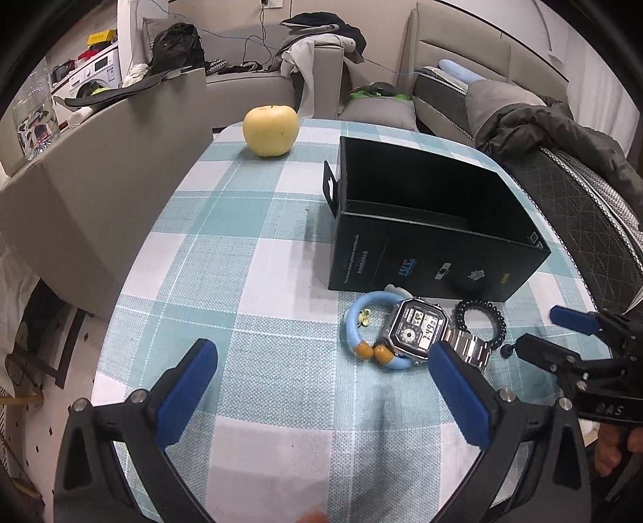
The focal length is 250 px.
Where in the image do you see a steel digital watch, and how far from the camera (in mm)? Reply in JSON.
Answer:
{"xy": [418, 328], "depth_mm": 148}

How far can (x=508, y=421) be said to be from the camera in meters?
0.049

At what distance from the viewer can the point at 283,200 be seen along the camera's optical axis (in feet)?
0.814

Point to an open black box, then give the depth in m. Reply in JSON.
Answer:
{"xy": [426, 246], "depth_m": 0.141}

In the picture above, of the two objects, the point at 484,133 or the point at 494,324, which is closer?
the point at 494,324

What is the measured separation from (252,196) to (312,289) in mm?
133

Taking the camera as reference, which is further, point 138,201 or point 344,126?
point 344,126

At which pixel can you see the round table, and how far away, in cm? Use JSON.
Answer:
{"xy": [249, 258], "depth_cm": 19.9}

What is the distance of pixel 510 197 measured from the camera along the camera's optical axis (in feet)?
0.589

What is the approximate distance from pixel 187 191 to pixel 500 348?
36.2cm

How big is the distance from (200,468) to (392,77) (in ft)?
6.928

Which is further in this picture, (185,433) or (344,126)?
(344,126)

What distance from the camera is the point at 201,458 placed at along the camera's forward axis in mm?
105

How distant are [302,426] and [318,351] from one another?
5.0 cm

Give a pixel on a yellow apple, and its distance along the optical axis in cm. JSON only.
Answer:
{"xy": [270, 130], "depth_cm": 26.1}

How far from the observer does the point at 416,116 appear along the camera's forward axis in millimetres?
1297

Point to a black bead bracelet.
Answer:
(482, 322)

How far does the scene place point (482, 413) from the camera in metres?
0.058

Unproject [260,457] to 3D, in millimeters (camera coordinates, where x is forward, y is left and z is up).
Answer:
(111, 35, -106)

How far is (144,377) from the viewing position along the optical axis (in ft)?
0.423

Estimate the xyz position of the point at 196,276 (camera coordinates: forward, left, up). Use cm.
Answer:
(18.3, 10.1, -0.2)

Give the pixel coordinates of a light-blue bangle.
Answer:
(362, 328)

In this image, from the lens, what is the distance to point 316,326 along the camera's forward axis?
16.7 centimetres
